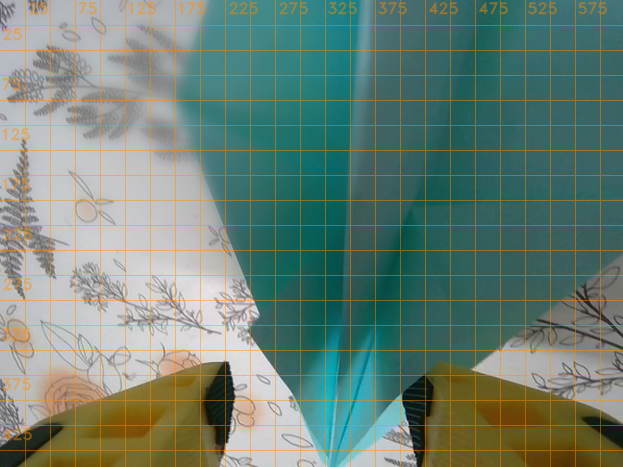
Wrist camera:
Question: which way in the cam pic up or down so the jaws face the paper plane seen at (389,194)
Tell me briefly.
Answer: Direction: up.

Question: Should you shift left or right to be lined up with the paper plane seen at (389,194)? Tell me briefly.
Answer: My answer: right.

